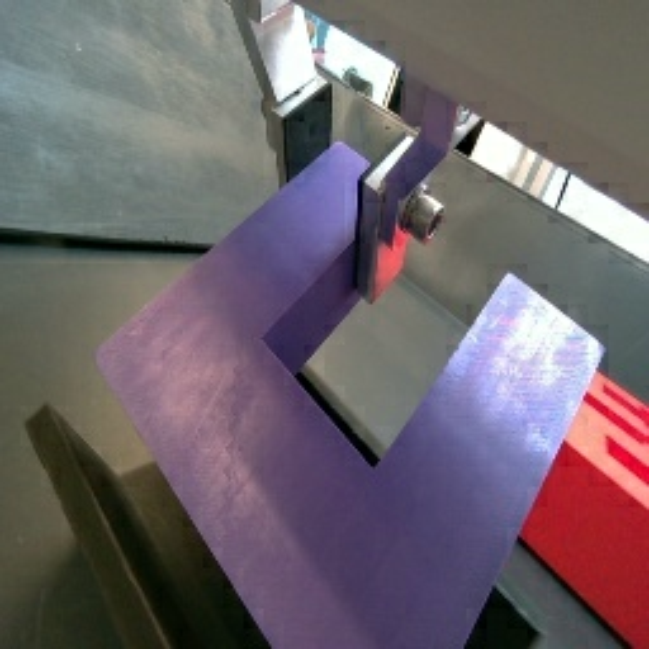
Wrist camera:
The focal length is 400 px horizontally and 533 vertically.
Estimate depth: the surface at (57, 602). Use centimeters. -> 10.9
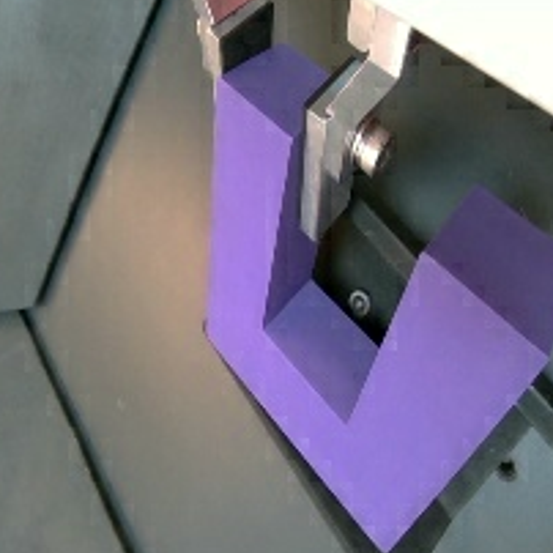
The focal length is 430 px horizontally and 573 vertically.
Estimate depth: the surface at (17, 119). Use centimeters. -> 27.9
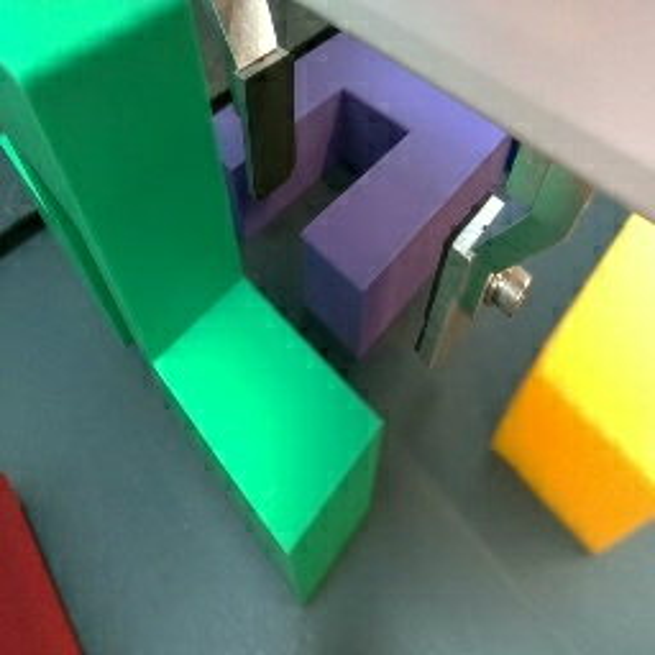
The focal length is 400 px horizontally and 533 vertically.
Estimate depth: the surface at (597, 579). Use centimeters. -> 11.6
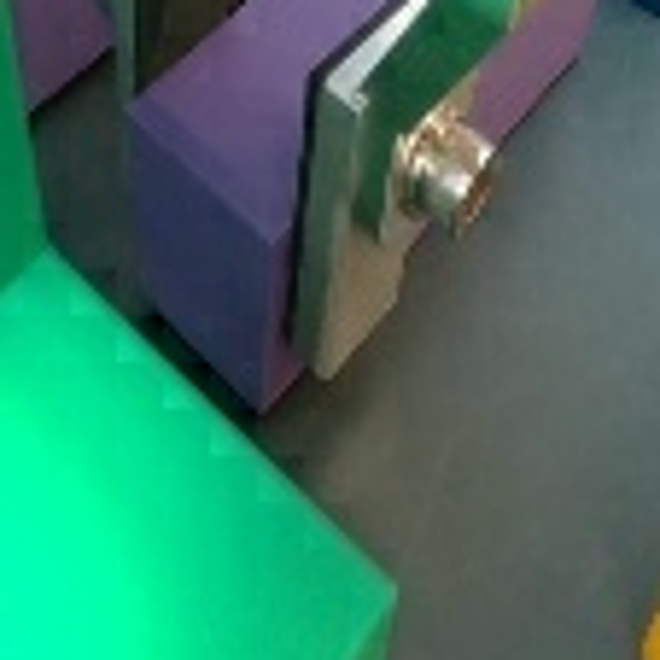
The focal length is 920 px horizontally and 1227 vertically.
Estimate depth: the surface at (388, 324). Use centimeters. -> 16.1
